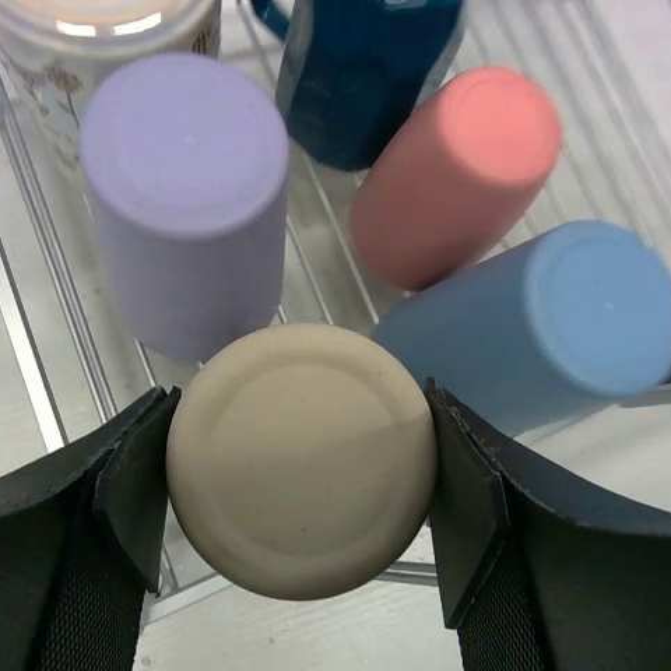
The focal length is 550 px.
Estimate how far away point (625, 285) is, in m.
0.174
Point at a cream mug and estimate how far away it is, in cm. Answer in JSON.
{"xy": [58, 48], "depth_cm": 17.2}
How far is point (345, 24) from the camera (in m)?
0.220
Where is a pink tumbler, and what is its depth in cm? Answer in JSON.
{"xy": [464, 168], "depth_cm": 20.4}
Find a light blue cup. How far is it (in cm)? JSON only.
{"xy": [557, 329], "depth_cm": 16.5}
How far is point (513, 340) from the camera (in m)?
0.175
